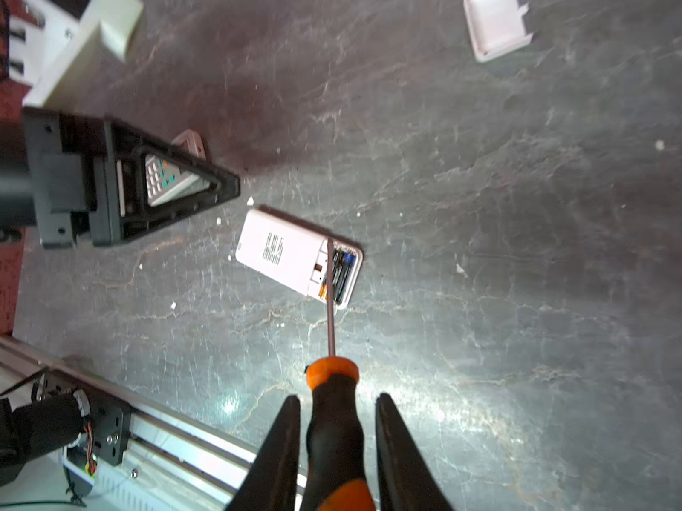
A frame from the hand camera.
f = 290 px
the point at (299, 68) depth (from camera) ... 297 mm
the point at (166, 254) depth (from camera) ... 359 mm
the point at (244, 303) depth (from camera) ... 308 mm
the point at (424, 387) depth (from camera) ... 234 mm
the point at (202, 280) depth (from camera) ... 333 mm
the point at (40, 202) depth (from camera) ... 137 mm
